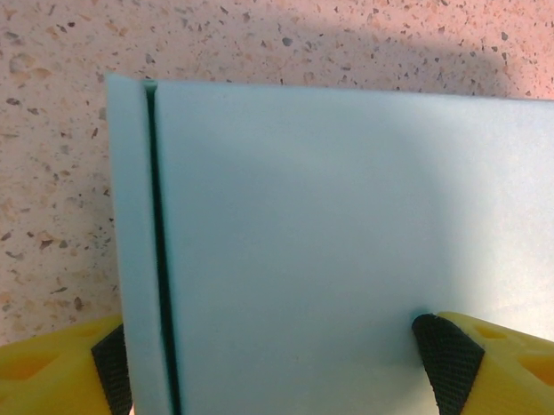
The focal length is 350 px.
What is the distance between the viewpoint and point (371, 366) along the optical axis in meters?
0.094

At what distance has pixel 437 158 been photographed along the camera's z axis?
10.2 centimetres

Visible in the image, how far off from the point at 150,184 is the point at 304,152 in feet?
0.126

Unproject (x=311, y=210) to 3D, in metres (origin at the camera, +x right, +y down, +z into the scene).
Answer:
(0.009, 0.001, 0.089)

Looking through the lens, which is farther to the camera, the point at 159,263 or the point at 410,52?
the point at 410,52

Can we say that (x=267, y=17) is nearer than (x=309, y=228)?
No

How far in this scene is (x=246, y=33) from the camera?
0.369ft

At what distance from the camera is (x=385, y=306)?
0.096m

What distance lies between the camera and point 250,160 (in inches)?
3.33

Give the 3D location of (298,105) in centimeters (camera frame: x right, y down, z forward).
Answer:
(0.6, -2.6, 8.9)

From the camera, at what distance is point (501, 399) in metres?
0.062

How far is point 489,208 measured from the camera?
10.8cm

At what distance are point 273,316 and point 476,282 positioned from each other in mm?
66

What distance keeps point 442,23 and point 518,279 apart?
10.6cm

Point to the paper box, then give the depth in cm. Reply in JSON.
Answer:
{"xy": [333, 225], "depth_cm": 9.1}

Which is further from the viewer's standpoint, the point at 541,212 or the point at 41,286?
the point at 541,212

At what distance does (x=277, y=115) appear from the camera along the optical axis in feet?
0.286

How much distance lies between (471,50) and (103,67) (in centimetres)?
14.7
